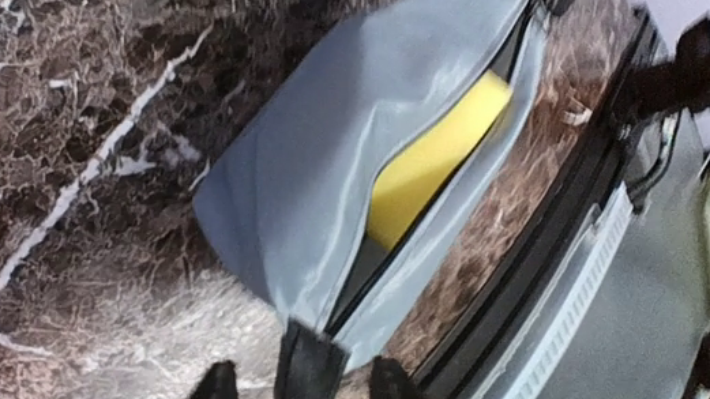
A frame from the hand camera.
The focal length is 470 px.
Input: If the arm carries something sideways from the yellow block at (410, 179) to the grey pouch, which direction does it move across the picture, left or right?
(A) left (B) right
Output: A
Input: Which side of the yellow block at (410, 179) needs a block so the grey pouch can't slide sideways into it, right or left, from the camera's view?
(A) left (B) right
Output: A
